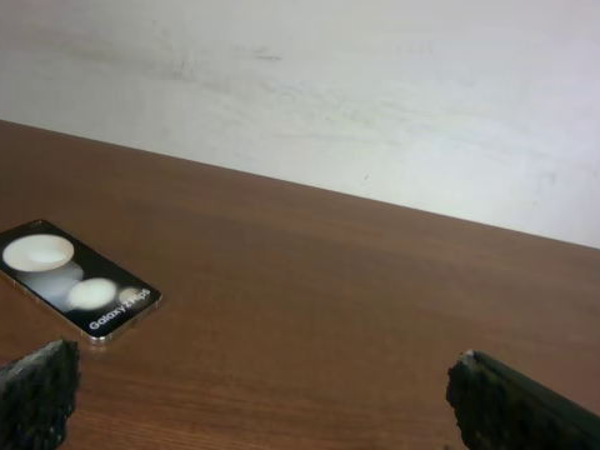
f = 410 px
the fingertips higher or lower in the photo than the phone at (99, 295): lower
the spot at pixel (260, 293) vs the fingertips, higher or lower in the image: higher
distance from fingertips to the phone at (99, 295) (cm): 28
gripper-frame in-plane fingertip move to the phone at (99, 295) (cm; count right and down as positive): [-14, 13]
